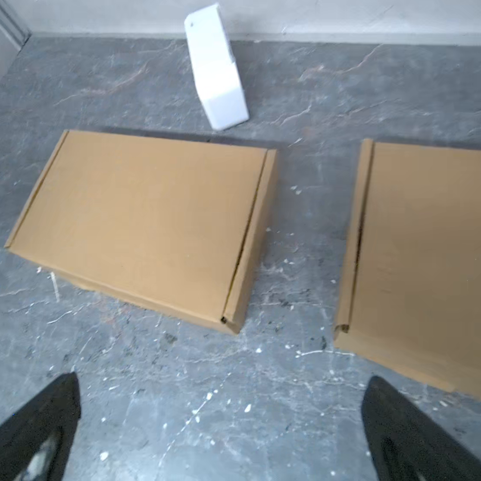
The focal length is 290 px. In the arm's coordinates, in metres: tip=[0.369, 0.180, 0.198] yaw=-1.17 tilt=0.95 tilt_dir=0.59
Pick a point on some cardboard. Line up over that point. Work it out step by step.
Cardboard: pixel (142, 217)
Spot straight below the gripper: (270, 379)
Error right in the picture ≈ -0.114 m
Error up in the picture ≈ 0.141 m
Picture right, in the arm's axes = (cos(yaw), sin(yaw)) = (cos(-1.17), sin(-1.17)) = (0.390, -0.921)
Picture up, in the arm's axes = (-sin(yaw), cos(yaw)) = (0.921, 0.390)
Move = error right × picture right + error up × picture up = -0.114 × (0.390, -0.921) + 0.141 × (0.921, 0.390) = (0.085, 0.160) m
Goal = tip + move = (0.369, 0.180) + (0.085, 0.160) = (0.454, 0.340) m
Length of the move = √(0.085² + 0.160²) = 0.181 m
Lined up before the move (within 0.02 m)? 0.181 ≥ 0.02, so no
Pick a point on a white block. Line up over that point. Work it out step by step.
White block: pixel (217, 83)
Spot straight below the gripper: (270, 379)
Error right in the picture ≈ -0.028 m
Error up in the picture ≈ 0.268 m
Picture right, in the arm's axes = (cos(yaw), sin(yaw)) = (cos(-1.17), sin(-1.17)) = (0.390, -0.921)
Picture up, in the arm's axes = (-sin(yaw), cos(yaw)) = (0.921, 0.390)
Move = error right × picture right + error up × picture up = -0.028 × (0.390, -0.921) + 0.268 × (0.921, 0.390) = (0.236, 0.130) m
Goal = tip + move = (0.369, 0.180) + (0.236, 0.130) = (0.605, 0.310) m
Length of the move = √(0.236² + 0.130²) = 0.269 m
Lined up before the move (within 0.02 m)? 0.269 ≥ 0.02, so no
